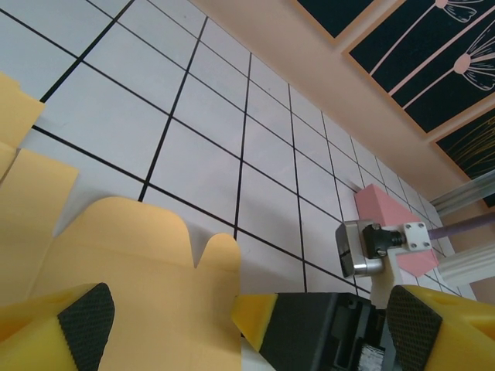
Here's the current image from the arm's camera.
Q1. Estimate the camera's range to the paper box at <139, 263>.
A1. About 22 centimetres from the camera.

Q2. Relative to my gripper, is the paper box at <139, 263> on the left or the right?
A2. For the paper box at <139, 263>, it's left.

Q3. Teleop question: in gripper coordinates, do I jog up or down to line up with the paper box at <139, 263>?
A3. Go down.

